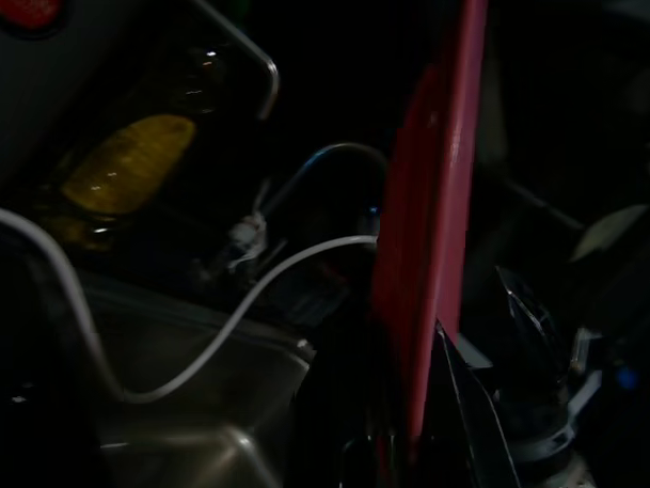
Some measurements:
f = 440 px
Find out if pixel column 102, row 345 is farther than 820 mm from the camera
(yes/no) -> no
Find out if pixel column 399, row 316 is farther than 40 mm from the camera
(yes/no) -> yes
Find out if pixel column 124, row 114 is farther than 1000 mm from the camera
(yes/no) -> no
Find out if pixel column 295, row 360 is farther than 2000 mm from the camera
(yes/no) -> no
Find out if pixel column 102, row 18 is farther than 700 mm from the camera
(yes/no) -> no
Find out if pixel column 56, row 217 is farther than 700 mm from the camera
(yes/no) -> no
